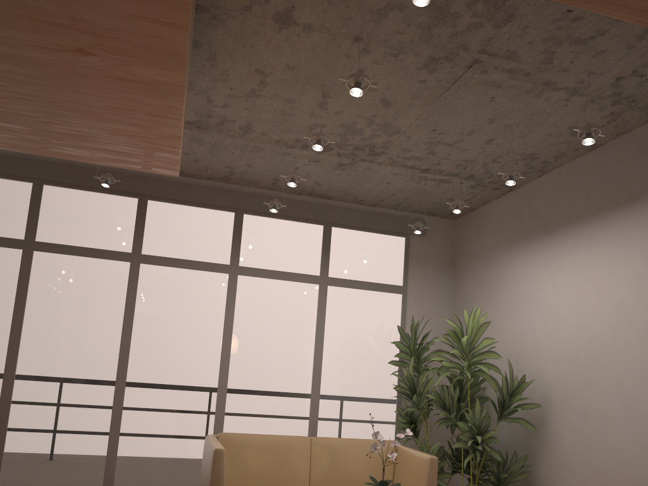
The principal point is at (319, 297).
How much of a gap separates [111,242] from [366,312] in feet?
9.43

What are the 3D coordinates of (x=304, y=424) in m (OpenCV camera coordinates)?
(-0.17, 1.39, 6.08)

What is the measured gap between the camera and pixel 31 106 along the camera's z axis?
2.87 m

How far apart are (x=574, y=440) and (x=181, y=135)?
377 centimetres

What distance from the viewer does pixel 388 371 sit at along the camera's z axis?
642 cm

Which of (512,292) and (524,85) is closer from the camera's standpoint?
(524,85)

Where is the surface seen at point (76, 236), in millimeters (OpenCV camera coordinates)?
(-2482, -614, 5690)

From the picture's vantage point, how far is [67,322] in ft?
18.3

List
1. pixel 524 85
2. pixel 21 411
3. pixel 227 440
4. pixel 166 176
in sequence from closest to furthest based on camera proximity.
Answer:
pixel 524 85 < pixel 227 440 < pixel 21 411 < pixel 166 176

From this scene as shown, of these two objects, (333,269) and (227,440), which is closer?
(227,440)

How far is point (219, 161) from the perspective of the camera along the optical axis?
5.55 metres

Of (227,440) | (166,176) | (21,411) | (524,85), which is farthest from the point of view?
(166,176)

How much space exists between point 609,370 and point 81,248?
16.3ft

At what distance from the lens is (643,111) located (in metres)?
3.99

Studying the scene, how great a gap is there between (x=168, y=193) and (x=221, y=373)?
200cm

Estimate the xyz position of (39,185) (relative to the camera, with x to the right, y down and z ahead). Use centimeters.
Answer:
(-283, -113, 565)

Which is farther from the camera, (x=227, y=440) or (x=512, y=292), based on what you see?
(x=512, y=292)

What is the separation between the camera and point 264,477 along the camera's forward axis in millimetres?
4645

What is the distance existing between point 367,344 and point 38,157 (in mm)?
3994

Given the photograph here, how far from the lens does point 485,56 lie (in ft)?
11.4

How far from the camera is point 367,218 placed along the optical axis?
6.53 metres

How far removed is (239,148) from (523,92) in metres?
2.52

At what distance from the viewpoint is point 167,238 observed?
19.5 ft
